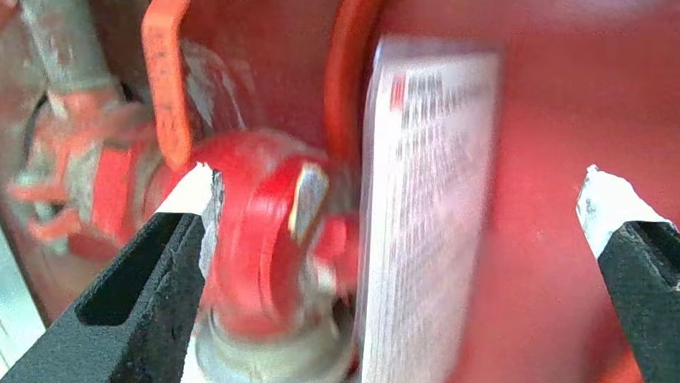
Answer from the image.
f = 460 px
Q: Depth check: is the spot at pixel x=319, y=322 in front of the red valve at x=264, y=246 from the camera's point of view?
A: No.
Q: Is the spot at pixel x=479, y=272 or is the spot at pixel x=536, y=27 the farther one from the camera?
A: The spot at pixel x=479, y=272.
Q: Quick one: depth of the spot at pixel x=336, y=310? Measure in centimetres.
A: About 29.3 cm.
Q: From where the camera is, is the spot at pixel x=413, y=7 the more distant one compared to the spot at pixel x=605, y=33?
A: Yes.
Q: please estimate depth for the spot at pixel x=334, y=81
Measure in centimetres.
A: About 26.6 cm.
